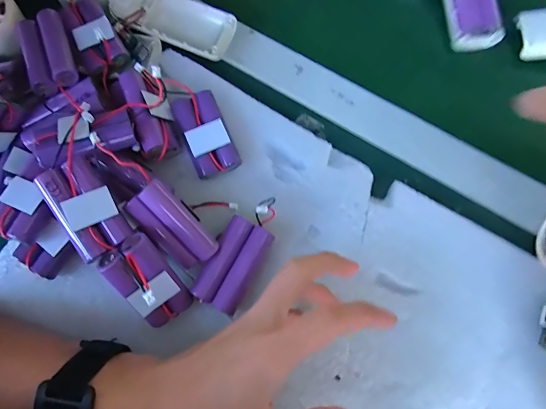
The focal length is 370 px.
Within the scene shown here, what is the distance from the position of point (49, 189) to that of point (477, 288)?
30.4 cm

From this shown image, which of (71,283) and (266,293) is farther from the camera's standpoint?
(71,283)

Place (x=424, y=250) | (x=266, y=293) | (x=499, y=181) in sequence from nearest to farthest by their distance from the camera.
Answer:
(x=266, y=293) → (x=424, y=250) → (x=499, y=181)

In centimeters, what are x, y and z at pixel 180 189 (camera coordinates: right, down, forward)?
(-7.4, -1.2, 28.8)

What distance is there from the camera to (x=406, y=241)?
0.956 ft

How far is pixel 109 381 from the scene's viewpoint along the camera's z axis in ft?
0.676

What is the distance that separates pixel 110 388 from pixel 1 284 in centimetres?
14.1

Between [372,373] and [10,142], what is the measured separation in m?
0.314

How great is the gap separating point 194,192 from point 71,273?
0.367 feet

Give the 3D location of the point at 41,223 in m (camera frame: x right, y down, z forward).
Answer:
(-0.162, 0.013, 0.245)

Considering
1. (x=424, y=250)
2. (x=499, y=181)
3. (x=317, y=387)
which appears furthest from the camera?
(x=499, y=181)

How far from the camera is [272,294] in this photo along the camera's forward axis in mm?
222

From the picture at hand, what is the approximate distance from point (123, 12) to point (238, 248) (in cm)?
22.6

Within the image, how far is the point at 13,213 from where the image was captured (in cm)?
24.0

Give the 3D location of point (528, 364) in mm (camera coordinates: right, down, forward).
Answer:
(174, 110, 273)

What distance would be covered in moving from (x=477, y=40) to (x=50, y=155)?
367 millimetres

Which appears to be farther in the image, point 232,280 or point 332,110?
point 332,110

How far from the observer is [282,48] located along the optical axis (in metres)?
0.337

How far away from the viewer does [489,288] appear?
0.281 meters

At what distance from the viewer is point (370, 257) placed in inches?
11.29

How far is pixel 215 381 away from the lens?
0.642 feet

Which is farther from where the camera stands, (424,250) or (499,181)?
(499,181)

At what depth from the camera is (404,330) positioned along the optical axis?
277 mm
